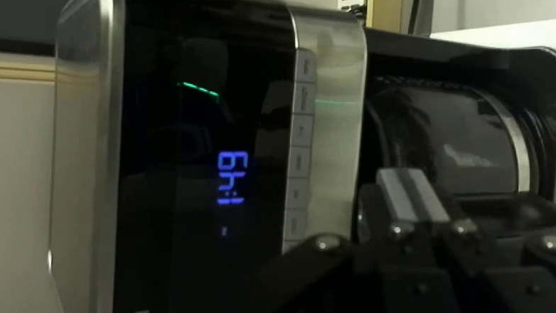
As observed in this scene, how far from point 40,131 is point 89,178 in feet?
0.76

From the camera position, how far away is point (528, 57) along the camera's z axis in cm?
38.6

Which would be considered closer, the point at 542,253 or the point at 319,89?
the point at 542,253

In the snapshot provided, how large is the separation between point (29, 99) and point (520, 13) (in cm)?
52.0

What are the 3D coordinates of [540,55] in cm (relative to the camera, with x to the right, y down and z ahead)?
(19.5, -7.5, 37.8)

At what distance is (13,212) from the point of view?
441mm

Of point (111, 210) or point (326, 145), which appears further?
point (326, 145)

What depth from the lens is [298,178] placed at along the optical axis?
268 mm

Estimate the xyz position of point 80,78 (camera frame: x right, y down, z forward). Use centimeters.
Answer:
(-9.9, -3.9, 26.9)

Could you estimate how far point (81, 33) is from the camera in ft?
0.89

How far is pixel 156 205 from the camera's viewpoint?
236 millimetres

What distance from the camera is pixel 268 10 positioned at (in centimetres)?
25.1

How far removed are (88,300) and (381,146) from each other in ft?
0.59

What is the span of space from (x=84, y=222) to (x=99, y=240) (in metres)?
0.02

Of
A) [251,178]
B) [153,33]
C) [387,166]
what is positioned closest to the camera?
[153,33]

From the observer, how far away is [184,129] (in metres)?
0.24

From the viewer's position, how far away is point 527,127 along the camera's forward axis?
36.9cm

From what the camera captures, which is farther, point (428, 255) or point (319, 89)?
point (319, 89)

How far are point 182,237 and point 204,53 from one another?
3.34 inches

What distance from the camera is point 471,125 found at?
35.2cm

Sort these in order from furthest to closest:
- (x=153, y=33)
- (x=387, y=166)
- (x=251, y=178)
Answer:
(x=387, y=166)
(x=251, y=178)
(x=153, y=33)

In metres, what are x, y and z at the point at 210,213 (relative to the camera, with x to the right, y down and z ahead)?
(-0.032, 0.027, 0.249)
